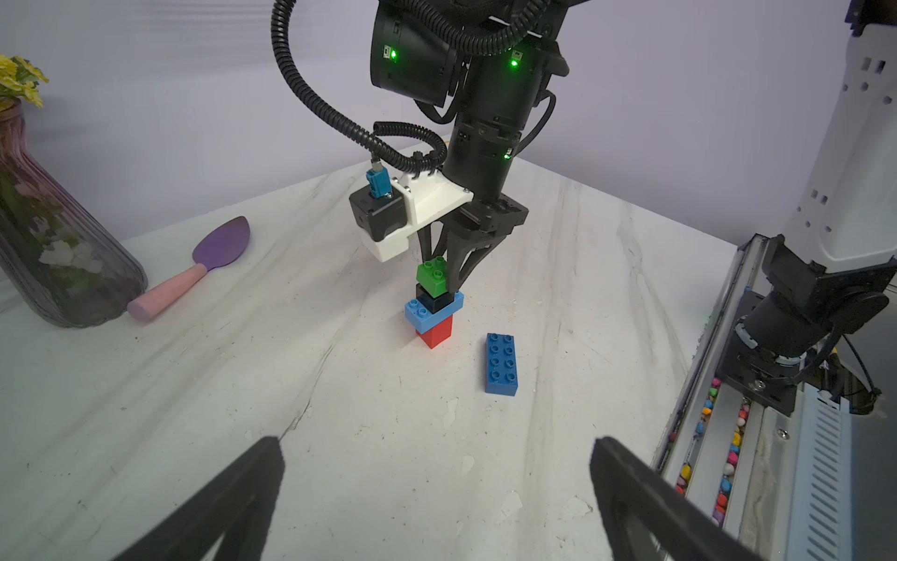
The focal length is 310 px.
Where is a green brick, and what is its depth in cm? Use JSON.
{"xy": [434, 269], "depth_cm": 32.4}
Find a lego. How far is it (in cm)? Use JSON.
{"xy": [500, 343], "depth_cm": 37.7}
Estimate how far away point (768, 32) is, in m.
0.50
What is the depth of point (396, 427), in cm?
31.5
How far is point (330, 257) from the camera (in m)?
0.49
